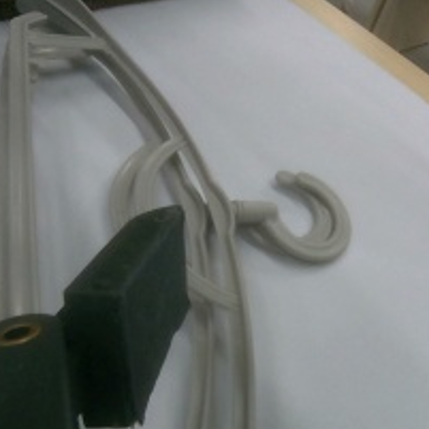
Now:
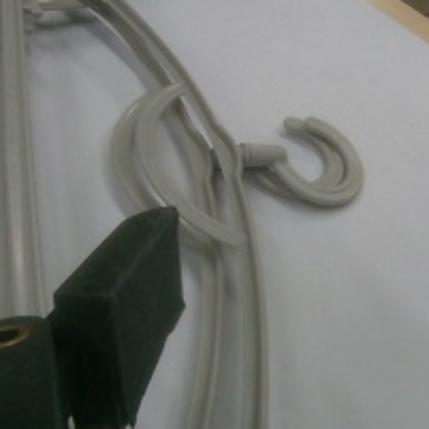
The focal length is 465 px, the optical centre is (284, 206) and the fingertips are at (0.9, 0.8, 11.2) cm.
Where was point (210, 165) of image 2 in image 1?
[204, 220]
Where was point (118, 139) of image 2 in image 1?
[116, 192]
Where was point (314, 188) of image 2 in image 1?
[303, 244]
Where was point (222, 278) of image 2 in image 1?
[213, 336]
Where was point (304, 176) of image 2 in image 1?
[293, 231]
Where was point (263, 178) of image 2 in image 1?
[255, 233]
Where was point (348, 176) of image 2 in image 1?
[336, 231]
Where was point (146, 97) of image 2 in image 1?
[144, 149]
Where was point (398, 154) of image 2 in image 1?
[384, 208]
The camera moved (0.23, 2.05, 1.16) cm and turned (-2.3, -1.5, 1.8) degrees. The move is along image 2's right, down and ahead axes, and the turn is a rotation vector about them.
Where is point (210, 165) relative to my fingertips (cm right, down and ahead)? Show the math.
Same point in image 1: (204, 220)
Lens distortion: small
Corrected for the turn = (204, 220) rotated by (2.3, 1.5, -1.8) degrees = (217, 204)
Disparity in y = 204 - 165 = 39 px
Pixels from centre = 204 - 206 = -2 px
Depth = (focal length × move down - pixels from centre × move ahead) / disparity = (465 × 2.05 - (-2) × 1.16) / 39 = (953.25 - (-2.32)) / 39 = 955.57 / 39 = 24.5 cm
Right of the camera = (x - centre x) × depth / focal length = (210 - 284) × 24.5 / 465 = -3.9 cm
Down from the camera = (y - centre y) × depth / focal length = (165 - 206) × 24.5 / 465 = -2.2 cm
From the fingertips = (right, down, depth) - fingertips = (-3.9, -2.2, 24.5) - (0.9, 0.8, 11.2) = (-4.8, -3.0, 13.3) cm
Between the fingers? no
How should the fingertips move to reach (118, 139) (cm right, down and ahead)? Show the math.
Same point in image 1: (116, 192)
Lens distortion: small
Corrected for the turn = (116, 192) rotated by (2.3, 1.5, -1.8) degrees = (129, 179)
Disparity in y = 179 - 139 = 40 px
Pixels from centre = 179 - 206 = -27 px
Depth = (focal length × move down - pixels from centre × move ahead) / disparity = (465 × 2.05 - (-27) × 1.16) / 40 = (953.25 - (-31.32)) / 40 = 984.57 / 40 = 24.6 cm
Right of the camera = (x - centre x) × depth / focal length = (118 - 284) × 24.6 / 465 = -8.8 cm
Down from the camera = (y - centre y) × depth / focal length = (139 - 206) × 24.6 / 465 = -3.5 cm
From the fingertips = (right, down, depth) - fingertips = (-8.8, -3.5, 24.6) - (0.9, 0.8, 11.2) = (-9.7, -4.3, 13.4) cm
Between the fingers? no
